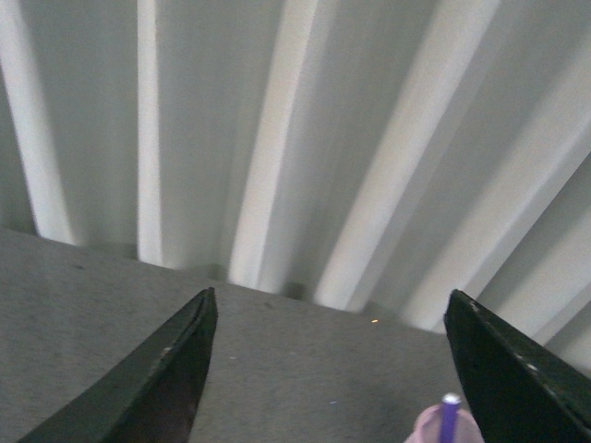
Q: Find the real distance, not the image one, between point <234, 345> and point <80, 65>. Measure in millimeters. Tell me briefly.
A: I get 396mm.
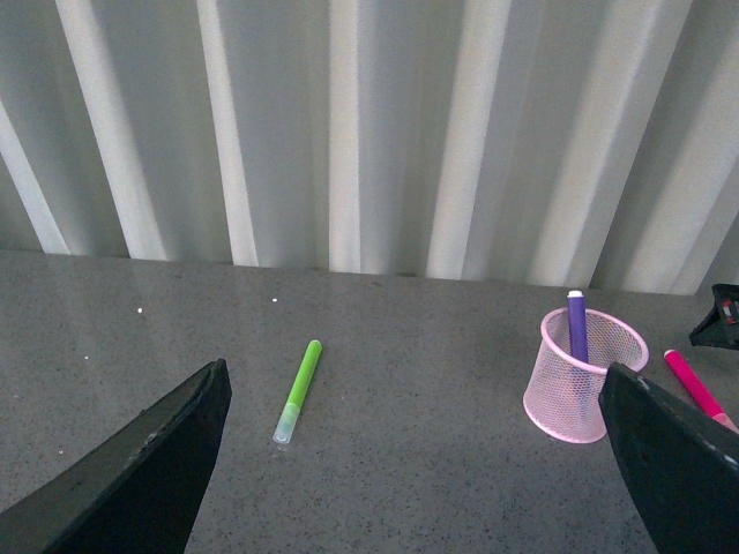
Q: Find the real distance, not the image one, between point <490, 239> and point <351, 491>. Measure in millimeters. Tell me briefly.
A: I get 408mm.
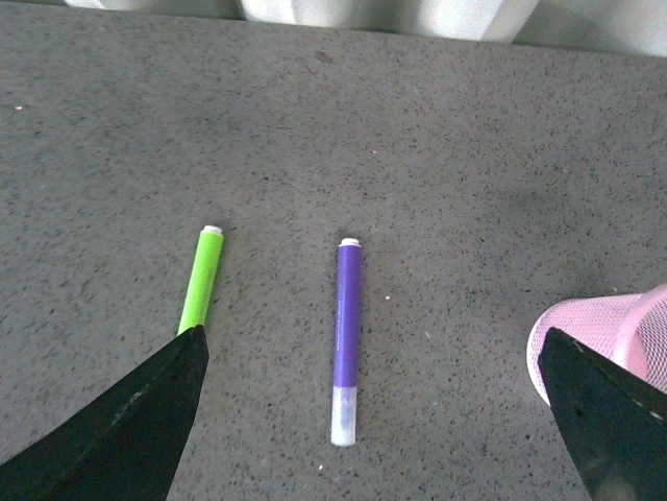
Q: Find the real distance, not the image one, between point <317, 208> and point <636, 398>. Measure in millimeters. Tell me briefly.
A: I get 243mm.
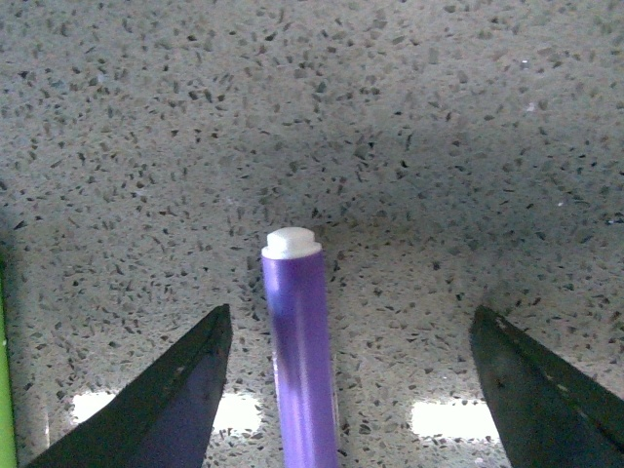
Q: Find the real distance, not the image one, between point <383, 185> and point <367, 92>. Measure in millimeters. Tell me briefly.
A: I get 23mm.
